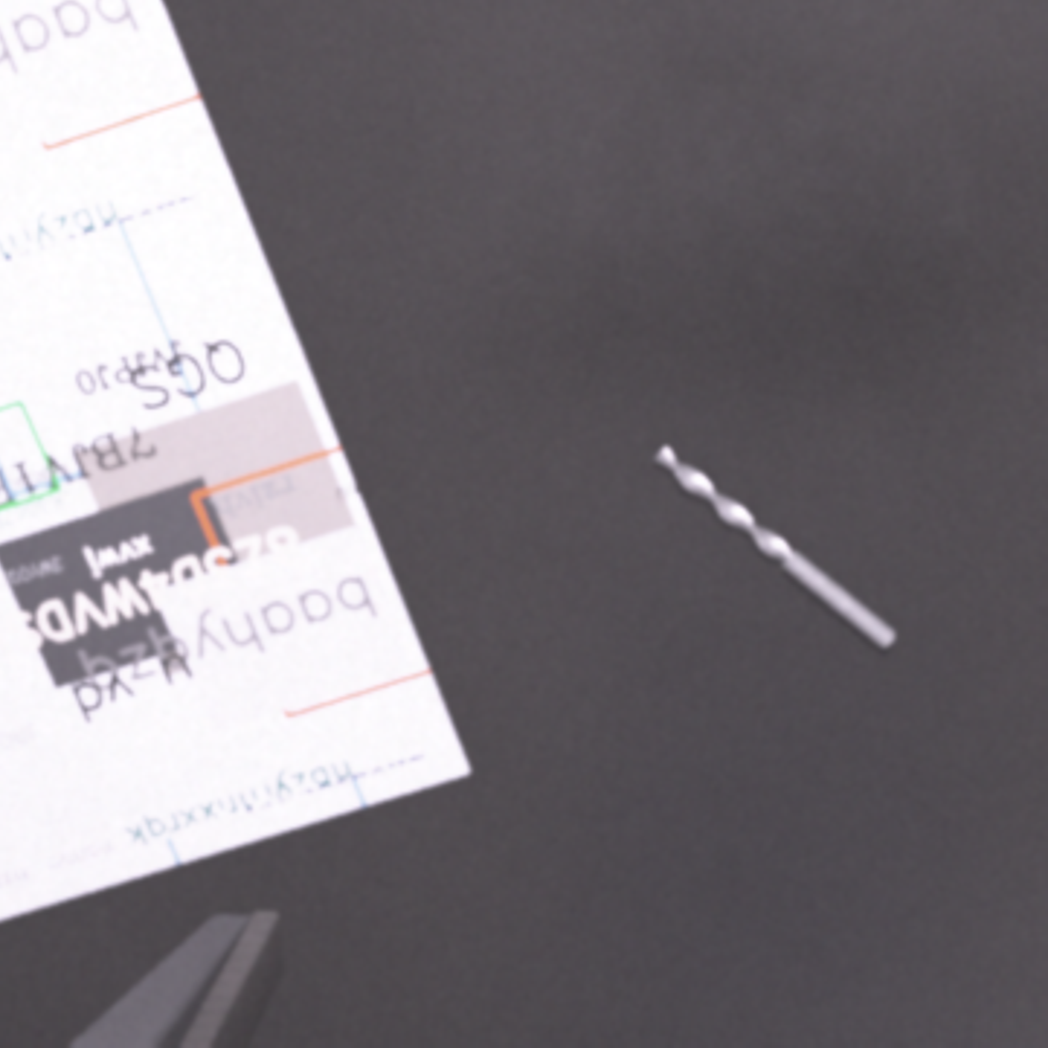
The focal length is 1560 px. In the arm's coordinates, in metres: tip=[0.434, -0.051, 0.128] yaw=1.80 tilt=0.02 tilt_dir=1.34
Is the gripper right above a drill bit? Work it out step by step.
Drill bit: pixel (785, 555)
Where the gripper would land: (742, 546)
Offset right in the image ≈ 0.007 m
Offset up in the image ≈ -0.001 m
Image right, in the arm's axes = (cos(yaw), sin(yaw)) = (cos(1.80), sin(1.80)) = (-0.227, 0.974)
Image up, in the arm's axes = (-sin(yaw), cos(yaw)) = (-0.974, -0.227)
Move = offset right × image right + offset up × image up = 0.007 × (-0.227, 0.974) + (-0.001) × (-0.974, -0.227) = (-0.001, 0.007) m
New position = tip + move = (0.434, -0.051) + (-0.001, 0.007) = (0.433, -0.044) m
Distance to move = √((-0.001)² + 0.007²) = 0.007 m
Lined up (within 0.02 m)? 0.007 < 0.02, so yes
